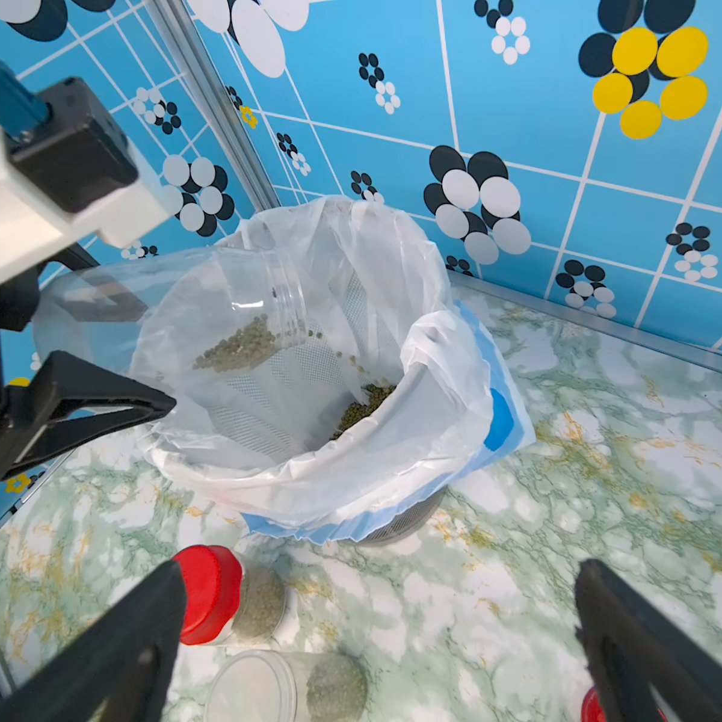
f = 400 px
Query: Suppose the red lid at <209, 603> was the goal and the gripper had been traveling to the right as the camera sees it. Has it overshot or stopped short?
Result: overshot
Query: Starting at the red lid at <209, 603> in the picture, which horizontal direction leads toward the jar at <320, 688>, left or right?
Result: right
